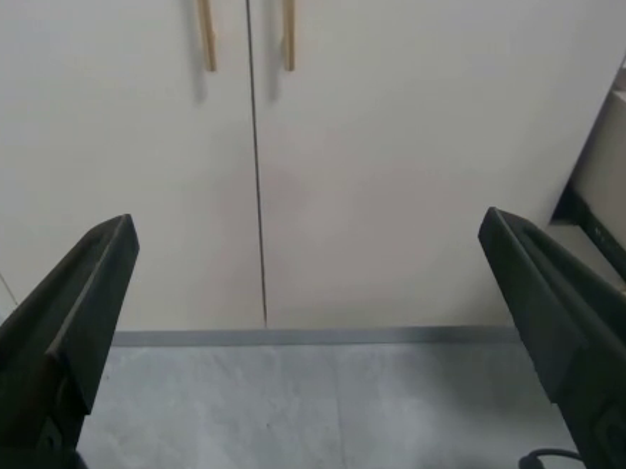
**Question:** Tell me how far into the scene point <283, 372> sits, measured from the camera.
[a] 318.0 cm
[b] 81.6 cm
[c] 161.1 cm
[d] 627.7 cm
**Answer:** [b]

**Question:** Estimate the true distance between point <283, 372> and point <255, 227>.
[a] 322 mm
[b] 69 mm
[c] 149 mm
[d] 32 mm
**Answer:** [a]

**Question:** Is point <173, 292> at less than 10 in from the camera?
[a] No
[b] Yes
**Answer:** [a]

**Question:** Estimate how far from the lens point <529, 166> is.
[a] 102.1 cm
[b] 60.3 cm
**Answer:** [b]

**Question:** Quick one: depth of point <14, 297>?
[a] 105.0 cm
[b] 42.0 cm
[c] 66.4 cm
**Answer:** [c]

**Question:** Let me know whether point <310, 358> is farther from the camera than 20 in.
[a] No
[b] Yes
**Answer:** [b]

